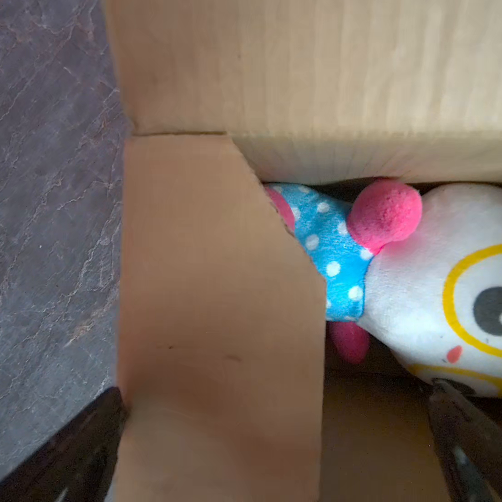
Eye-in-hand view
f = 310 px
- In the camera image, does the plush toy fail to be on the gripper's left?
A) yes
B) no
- A
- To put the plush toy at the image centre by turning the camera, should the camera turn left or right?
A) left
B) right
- B
